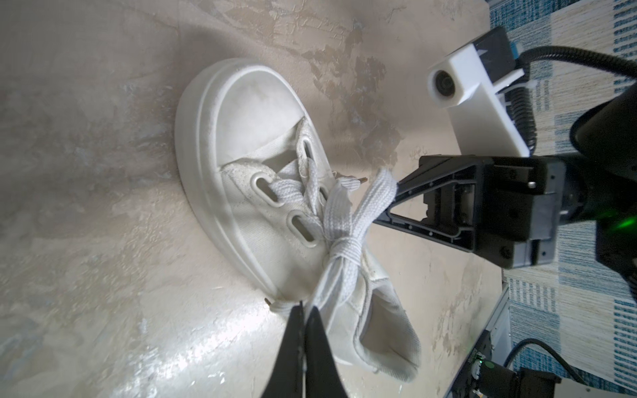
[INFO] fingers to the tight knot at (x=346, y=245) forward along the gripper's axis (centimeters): 3.7
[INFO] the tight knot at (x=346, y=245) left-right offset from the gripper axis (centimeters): 2.4 right
